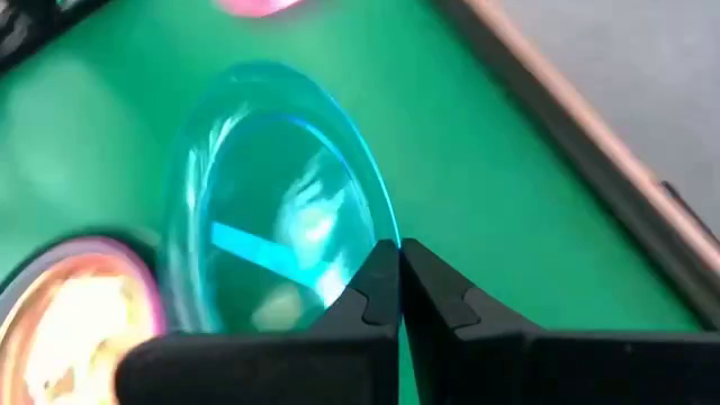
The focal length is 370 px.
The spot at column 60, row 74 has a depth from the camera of 44.4 cm.
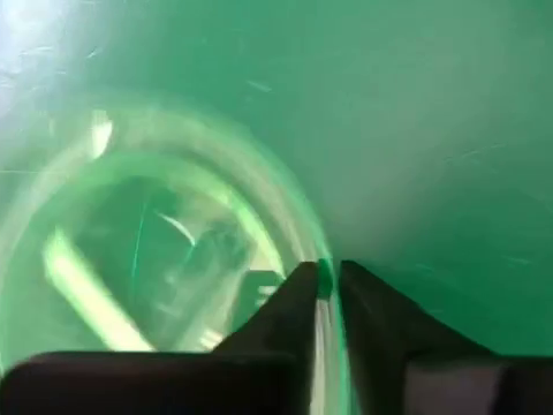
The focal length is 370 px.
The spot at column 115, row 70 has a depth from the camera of 14.8 cm.
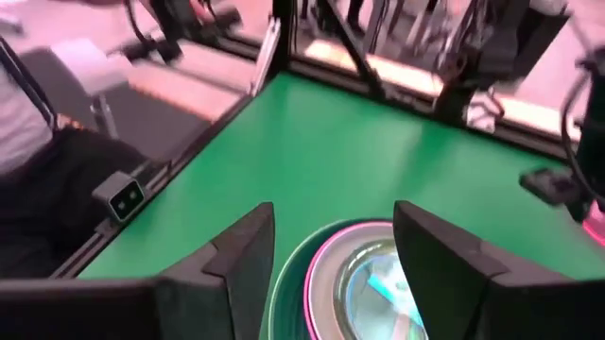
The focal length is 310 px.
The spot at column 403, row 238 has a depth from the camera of 9.5 cm.
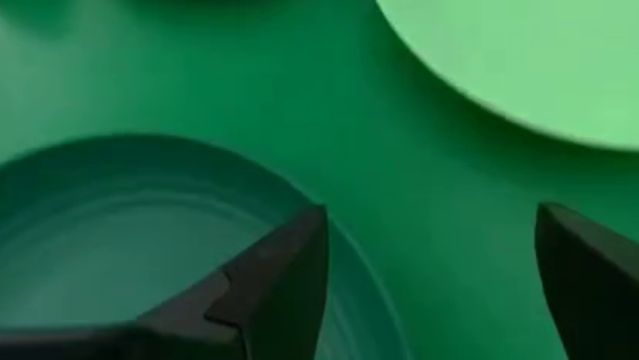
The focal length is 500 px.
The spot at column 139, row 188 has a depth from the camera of 25.5 cm.
